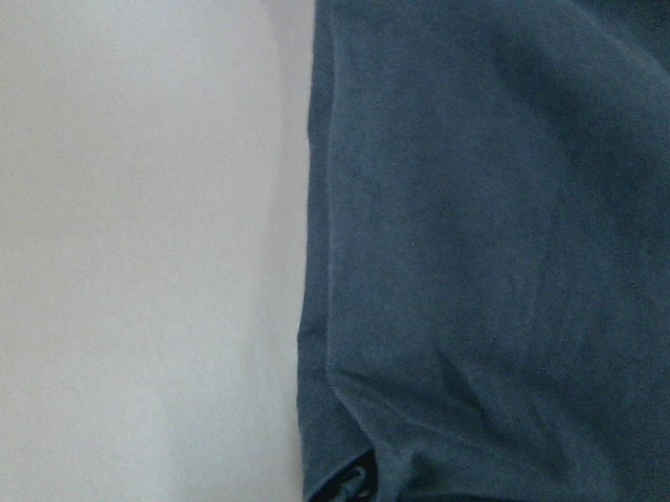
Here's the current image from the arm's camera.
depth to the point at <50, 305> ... 0.175 m.
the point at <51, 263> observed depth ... 0.178 m.
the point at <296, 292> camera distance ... 0.177 m.
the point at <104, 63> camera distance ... 0.187 m.
